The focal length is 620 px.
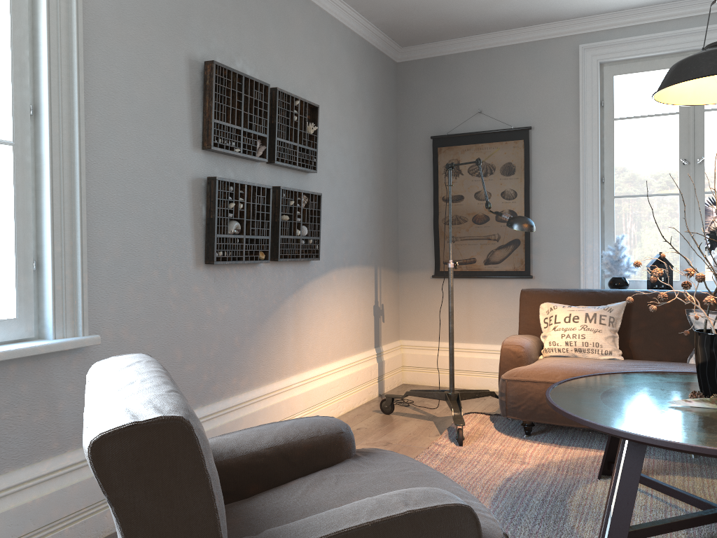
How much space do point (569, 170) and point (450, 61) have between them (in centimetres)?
129

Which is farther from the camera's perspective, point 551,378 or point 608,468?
point 551,378

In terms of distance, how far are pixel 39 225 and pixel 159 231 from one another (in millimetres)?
552

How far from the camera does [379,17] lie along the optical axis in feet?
14.4

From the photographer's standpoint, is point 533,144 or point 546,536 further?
point 533,144

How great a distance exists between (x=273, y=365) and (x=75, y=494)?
138 centimetres

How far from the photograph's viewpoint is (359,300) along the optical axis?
448cm

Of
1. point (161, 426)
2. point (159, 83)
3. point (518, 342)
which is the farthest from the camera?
point (518, 342)

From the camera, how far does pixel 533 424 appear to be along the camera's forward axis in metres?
3.53

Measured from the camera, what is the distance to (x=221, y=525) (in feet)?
3.66

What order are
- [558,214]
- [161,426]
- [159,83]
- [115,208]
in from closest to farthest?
[161,426] < [115,208] < [159,83] < [558,214]

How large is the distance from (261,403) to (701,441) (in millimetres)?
2141

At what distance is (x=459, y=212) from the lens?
4887mm

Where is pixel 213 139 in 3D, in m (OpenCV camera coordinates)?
(-0.68, -0.59, 2.92)

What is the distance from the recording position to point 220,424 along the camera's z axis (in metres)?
3.01

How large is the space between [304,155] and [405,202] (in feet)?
5.28

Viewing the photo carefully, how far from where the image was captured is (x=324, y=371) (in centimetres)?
396

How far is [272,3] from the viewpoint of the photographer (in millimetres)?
3486

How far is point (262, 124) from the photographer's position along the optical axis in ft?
10.7

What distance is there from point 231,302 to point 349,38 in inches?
87.7

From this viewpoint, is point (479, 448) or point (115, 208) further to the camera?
point (479, 448)

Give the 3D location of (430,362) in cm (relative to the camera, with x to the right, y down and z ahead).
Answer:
(58, 79, 501)

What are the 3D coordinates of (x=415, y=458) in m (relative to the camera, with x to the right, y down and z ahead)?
(0.28, 0.96, 3.10)
